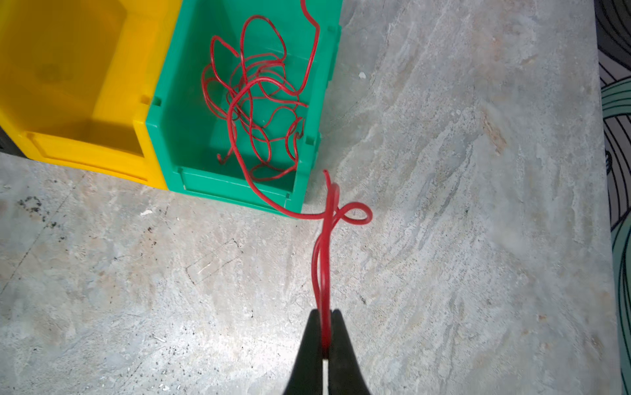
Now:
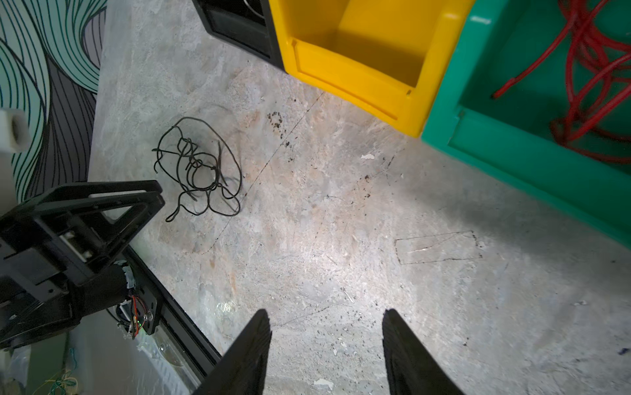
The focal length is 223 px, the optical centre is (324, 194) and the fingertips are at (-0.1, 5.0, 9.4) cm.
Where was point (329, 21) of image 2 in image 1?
[74, 115]
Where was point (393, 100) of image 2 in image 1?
[139, 168]
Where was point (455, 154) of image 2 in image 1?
[198, 195]
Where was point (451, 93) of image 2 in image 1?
[164, 159]
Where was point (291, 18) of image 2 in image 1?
[17, 116]
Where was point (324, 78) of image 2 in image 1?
[77, 159]
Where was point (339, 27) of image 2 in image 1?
[92, 117]
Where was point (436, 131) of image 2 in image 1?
[173, 183]
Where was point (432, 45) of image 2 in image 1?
[137, 135]
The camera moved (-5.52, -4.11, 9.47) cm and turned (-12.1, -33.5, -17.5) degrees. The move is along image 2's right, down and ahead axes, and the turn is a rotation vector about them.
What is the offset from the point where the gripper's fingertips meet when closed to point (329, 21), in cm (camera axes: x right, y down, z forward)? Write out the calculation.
In image 1: (74, 115)
Lens distortion: small
Without the rotation = (74, 115) rotated by (12.1, 33.5, 17.5) degrees = (283, 51)
Parallax in x = 283 - 329 = -46 px
Pixels from centre = 283 - 324 = -41 px
Depth = (focal length * move right - pixels from centre * move ahead) / parallax = (223 * (-5.52) - (-41) * 9.47) / (-46) = (-1230.96 - (-388.27)) / (-46) = -842.69 / (-46) = 18.3 cm
Right of the camera: about 0.4 cm
Down from the camera: about -13.3 cm
From the fingertips = (right, down, depth) - fingertips = (0.4, -13.3, 18.3) - (-0.1, 5.0, 9.4) = (0.5, -18.3, 8.9) cm
Between the fingers? no
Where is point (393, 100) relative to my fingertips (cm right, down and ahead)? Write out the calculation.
In image 1: (139, 168)
Lens distortion: small
Without the rotation = (139, 168) rotated by (12.1, 33.5, 17.5) degrees = (313, 101)
Parallax in x = 313 - 393 = -80 px
Pixels from centre = 313 - 324 = -11 px
Depth = (focal length * move right - pixels from centre * move ahead) / parallax = (223 * (-5.52) - (-11) * 9.47) / (-80) = (-1230.96 - (-104.17)) / (-80) = -1126.79 / (-80) = 14.1 cm
Right of the camera: about 4.3 cm
Down from the camera: about -5.6 cm
From the fingertips = (right, down, depth) - fingertips = (4.3, -5.6, 14.1) - (-0.1, 5.0, 9.4) = (4.4, -10.6, 4.7) cm
Between the fingers? no
